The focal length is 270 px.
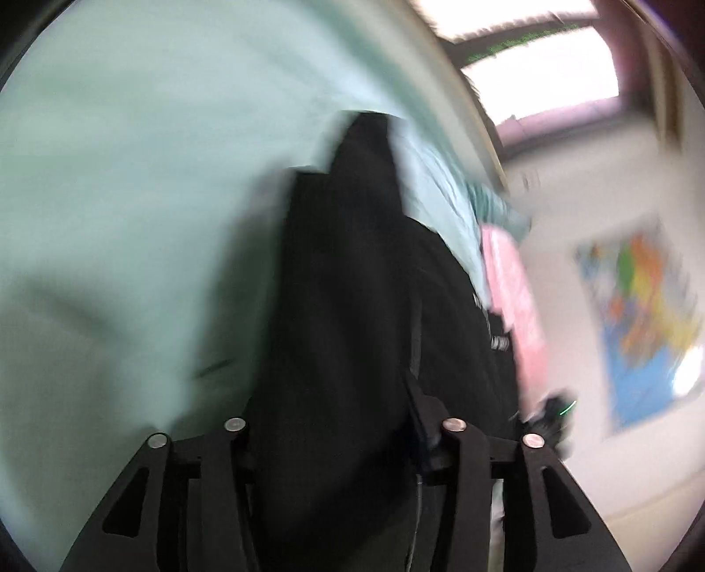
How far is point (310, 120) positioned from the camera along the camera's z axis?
0.832ft

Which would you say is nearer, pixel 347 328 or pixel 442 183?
pixel 347 328

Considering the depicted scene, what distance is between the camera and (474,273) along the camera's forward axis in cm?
79.5

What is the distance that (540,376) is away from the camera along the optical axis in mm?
752

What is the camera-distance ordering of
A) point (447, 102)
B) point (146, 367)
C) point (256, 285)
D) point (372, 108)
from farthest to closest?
point (447, 102) → point (372, 108) → point (256, 285) → point (146, 367)

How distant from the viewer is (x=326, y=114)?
0.964 feet

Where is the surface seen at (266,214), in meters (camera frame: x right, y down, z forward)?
(-0.053, -0.056, 0.169)

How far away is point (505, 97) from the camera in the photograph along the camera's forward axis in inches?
30.52

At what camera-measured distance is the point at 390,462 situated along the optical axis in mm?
92

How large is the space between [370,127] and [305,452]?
0.180 m

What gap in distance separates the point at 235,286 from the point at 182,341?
4.4cm

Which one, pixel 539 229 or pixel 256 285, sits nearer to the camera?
pixel 256 285

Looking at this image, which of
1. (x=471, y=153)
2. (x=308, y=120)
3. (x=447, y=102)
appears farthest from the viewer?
(x=471, y=153)

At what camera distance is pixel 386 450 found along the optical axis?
9.3cm

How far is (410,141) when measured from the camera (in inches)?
25.35

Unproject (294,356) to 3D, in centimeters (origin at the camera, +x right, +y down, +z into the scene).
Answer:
(-1.9, 2.1, 9.7)

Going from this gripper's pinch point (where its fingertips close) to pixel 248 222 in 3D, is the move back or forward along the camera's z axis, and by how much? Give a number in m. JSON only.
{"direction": "forward", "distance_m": 0.025}

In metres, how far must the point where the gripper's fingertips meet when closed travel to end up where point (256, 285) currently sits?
0.070

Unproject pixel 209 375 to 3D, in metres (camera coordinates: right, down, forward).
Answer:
(-0.065, 0.036, 0.113)

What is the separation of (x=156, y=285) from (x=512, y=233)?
1.261m

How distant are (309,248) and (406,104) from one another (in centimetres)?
85.8

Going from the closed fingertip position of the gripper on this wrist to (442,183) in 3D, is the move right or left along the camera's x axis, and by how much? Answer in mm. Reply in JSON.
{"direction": "right", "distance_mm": 303}

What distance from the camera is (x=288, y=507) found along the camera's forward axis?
2.58 inches

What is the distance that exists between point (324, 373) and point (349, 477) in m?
0.040

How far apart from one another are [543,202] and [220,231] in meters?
1.431

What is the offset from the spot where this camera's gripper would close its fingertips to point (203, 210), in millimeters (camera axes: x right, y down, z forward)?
(-80, -85, 1)

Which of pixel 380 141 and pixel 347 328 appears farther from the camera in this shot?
pixel 380 141
